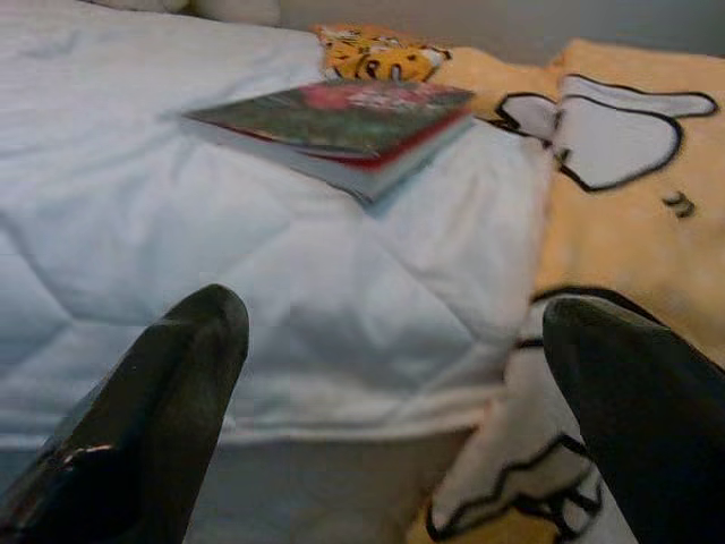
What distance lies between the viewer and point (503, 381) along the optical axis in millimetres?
251

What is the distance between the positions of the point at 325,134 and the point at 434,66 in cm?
31.9

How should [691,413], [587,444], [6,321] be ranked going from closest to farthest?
[691,413], [587,444], [6,321]

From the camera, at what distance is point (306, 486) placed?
10.58 inches

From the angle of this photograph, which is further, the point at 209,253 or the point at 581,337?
the point at 209,253

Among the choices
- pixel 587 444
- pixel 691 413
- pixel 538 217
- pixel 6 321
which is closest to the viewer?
pixel 691 413

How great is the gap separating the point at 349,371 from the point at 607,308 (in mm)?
172

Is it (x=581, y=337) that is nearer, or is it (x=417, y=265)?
(x=581, y=337)

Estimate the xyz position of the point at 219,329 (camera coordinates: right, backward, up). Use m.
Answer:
(-0.026, -0.083, -0.011)

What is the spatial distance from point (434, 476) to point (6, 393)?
23.0cm

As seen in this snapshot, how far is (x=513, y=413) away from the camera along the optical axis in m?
0.245

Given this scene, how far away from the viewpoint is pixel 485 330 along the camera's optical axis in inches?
9.83

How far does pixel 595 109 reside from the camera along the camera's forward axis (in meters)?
0.369

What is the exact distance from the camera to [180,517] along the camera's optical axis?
2.71 inches

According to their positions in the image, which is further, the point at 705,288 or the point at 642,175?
the point at 642,175

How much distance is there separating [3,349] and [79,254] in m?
0.057

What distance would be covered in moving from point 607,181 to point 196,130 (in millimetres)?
285

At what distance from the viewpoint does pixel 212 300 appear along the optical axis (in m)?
0.091

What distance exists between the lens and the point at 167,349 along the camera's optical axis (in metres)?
0.069

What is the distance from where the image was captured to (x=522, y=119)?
0.438 meters

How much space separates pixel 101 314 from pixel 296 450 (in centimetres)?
12.5

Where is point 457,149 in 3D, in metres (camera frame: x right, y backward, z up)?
(0.075, -0.368, 0.098)

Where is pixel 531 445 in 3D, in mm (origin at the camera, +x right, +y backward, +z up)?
(90, -245, -93)
